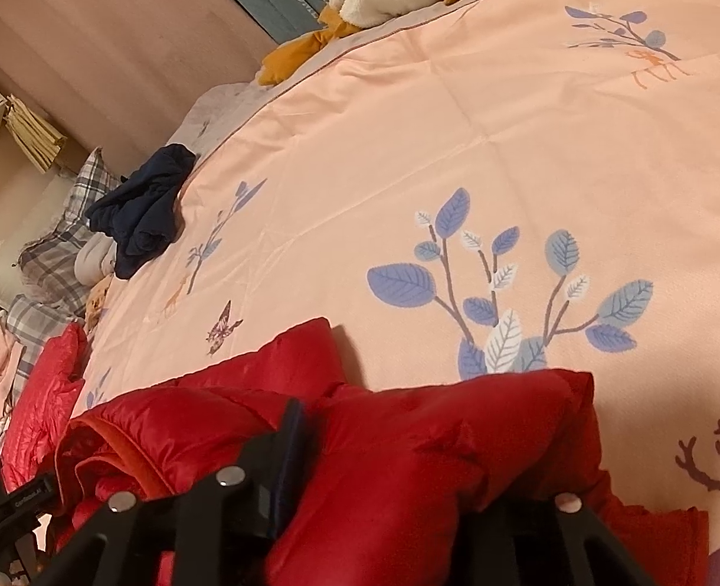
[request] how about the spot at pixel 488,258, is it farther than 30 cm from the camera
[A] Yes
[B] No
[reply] B
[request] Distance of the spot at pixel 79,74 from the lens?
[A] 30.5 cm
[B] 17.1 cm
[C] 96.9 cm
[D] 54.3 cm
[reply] C
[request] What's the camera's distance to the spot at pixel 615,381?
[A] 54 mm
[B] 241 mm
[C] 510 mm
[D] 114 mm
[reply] D
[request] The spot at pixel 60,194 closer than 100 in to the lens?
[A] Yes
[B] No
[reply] A
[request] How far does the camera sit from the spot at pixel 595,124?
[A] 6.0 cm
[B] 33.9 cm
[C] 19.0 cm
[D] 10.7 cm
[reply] C
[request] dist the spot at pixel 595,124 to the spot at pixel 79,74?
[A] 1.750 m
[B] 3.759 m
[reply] A
